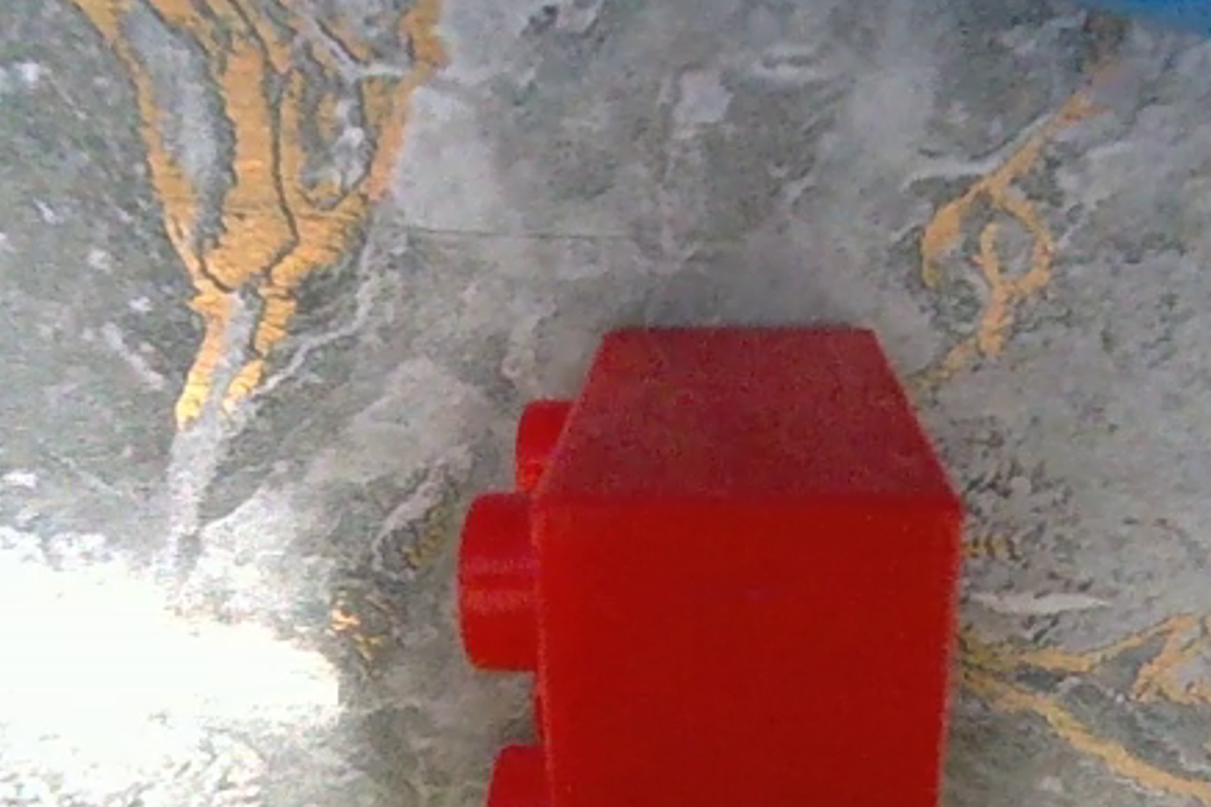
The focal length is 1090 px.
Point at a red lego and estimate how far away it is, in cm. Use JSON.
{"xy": [721, 556], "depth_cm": 4.9}
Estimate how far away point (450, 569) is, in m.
0.082
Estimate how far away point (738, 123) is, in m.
0.072
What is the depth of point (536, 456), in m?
0.068
